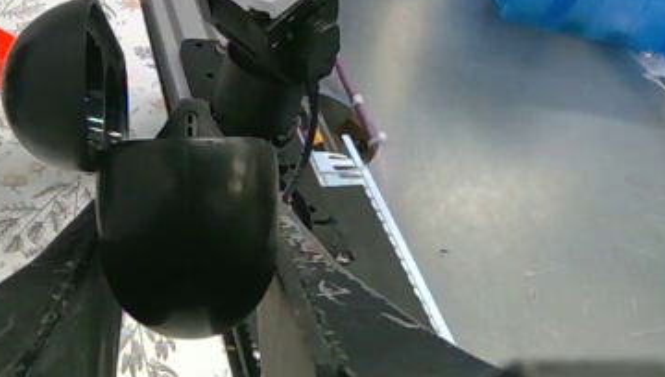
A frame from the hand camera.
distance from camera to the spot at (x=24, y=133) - 97 mm.
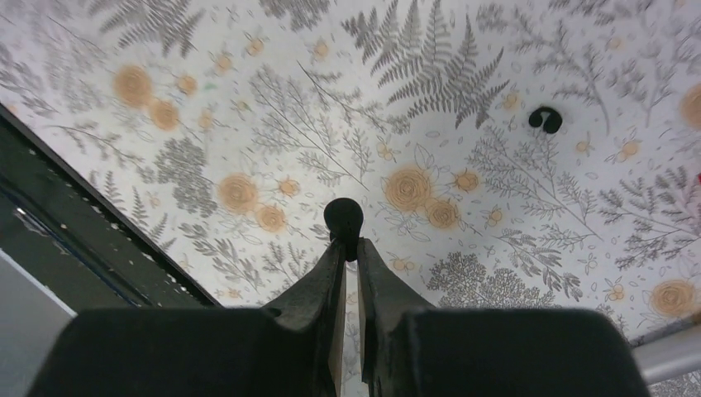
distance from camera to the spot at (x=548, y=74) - 313 mm.
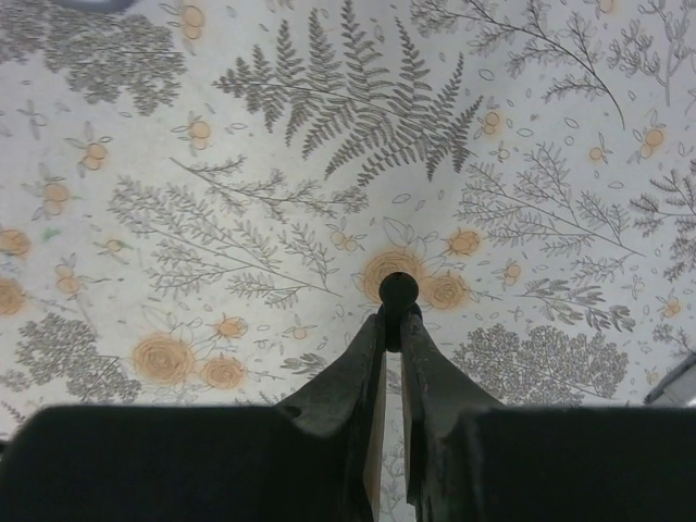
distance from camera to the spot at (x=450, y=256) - 325 mm.
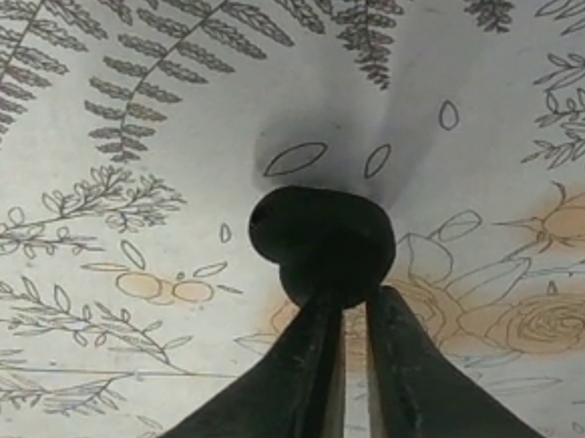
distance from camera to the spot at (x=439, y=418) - 88 mm.
